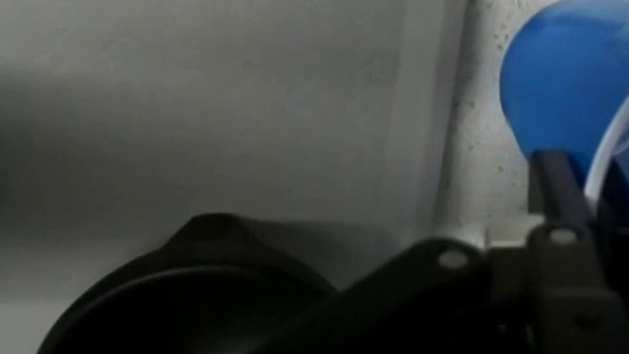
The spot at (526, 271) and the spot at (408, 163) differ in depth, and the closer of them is the spot at (526, 271).
